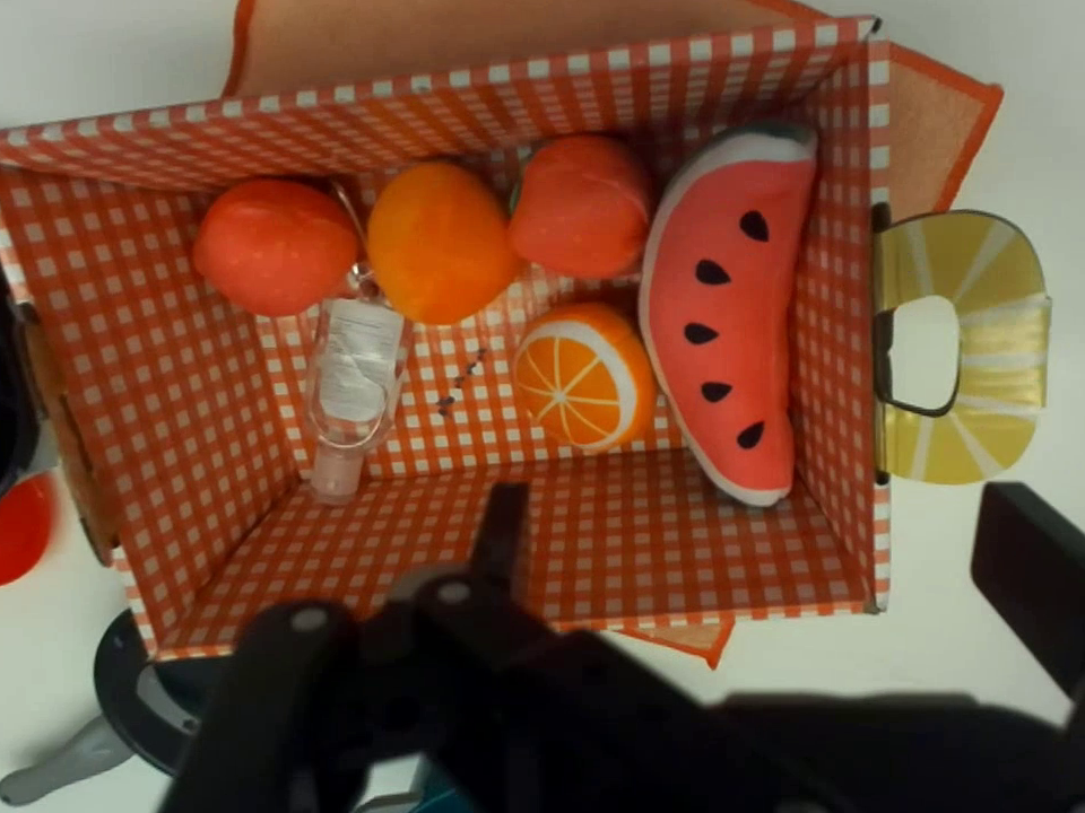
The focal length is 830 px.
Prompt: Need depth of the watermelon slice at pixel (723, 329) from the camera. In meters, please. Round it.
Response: approximately 0.26 m

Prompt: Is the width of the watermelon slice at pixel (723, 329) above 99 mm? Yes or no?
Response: no

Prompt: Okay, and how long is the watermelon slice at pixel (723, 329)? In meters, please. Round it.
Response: approximately 0.12 m

